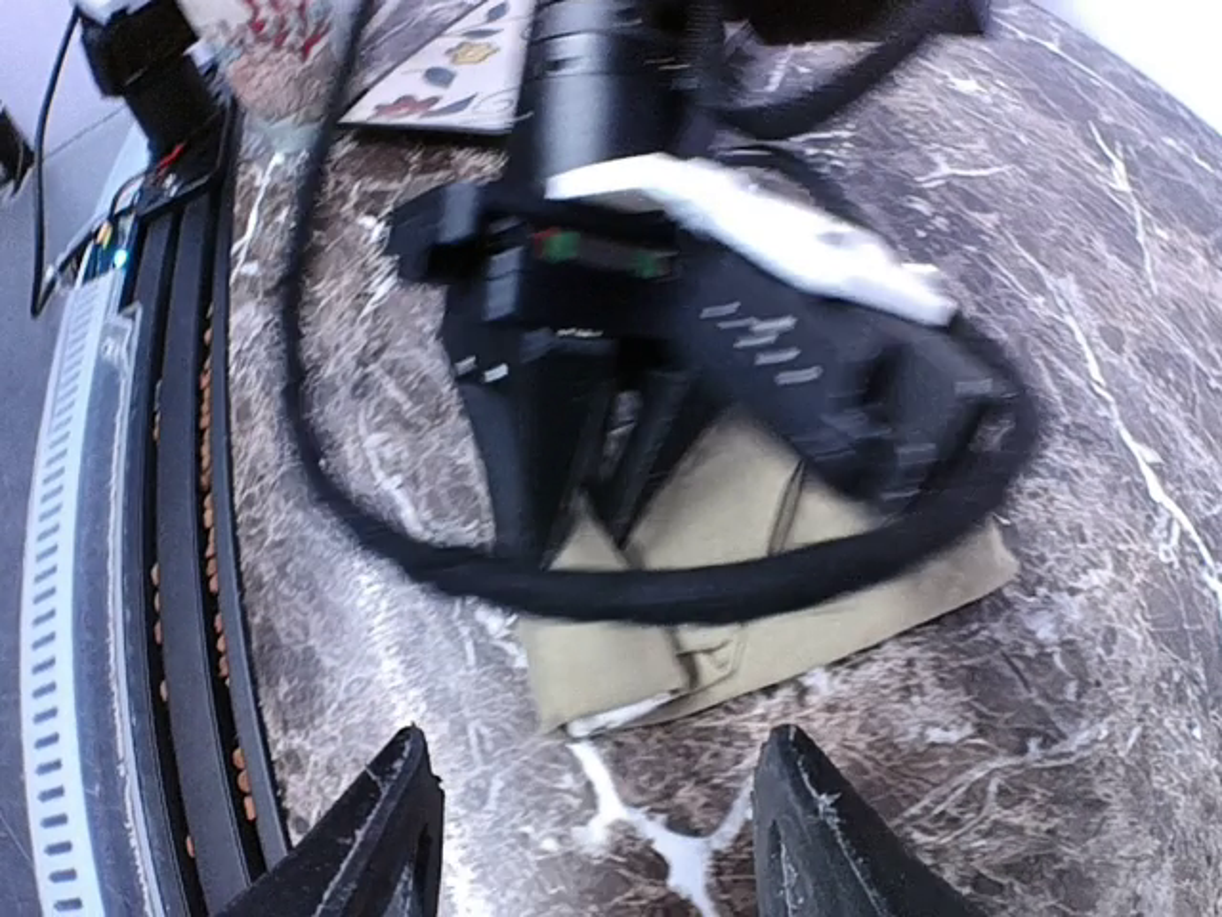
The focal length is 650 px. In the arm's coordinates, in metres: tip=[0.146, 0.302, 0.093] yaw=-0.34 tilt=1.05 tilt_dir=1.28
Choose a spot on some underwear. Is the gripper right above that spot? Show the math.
Underwear: pixel (831, 633)
Where the gripper would land: (623, 817)
Offset right in the image ≈ 0.063 m
Offset up in the image ≈ 0.049 m
Image right, in the arm's axes = (cos(yaw), sin(yaw)) = (cos(-0.34), sin(-0.34)) = (0.943, -0.333)
Image up, in the arm's axes = (-sin(yaw), cos(yaw)) = (0.333, 0.943)
Move = offset right × image right + offset up × image up = 0.063 × (0.943, -0.333) + 0.049 × (0.333, 0.943) = (0.076, 0.025) m
Goal = tip + move = (0.146, 0.302) + (0.076, 0.025) = (0.222, 0.327) m
Distance to move = √(0.076² + 0.025²) = 0.080 m
Lined up (within 0.02 m)? 0.080 ≥ 0.02, so no
